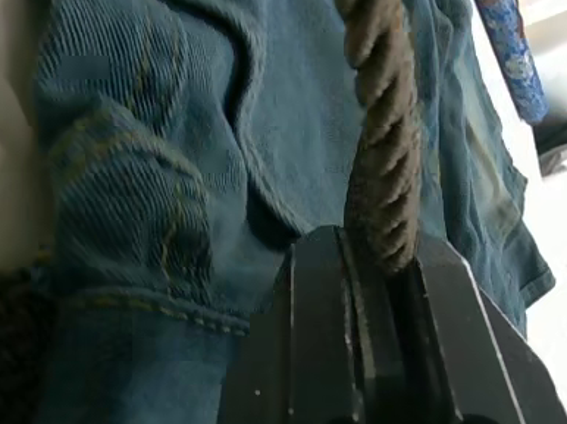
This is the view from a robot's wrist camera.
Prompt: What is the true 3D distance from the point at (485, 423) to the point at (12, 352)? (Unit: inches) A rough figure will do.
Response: Straight line: 3 inches.

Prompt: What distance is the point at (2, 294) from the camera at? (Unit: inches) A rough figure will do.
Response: Depth: 4 inches.

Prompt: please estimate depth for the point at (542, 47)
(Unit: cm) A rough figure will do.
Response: Depth: 84 centimeters.

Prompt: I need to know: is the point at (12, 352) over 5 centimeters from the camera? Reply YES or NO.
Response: YES

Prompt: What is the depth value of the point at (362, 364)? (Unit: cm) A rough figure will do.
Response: I'd say 6 centimeters.

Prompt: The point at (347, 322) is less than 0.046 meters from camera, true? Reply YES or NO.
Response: NO

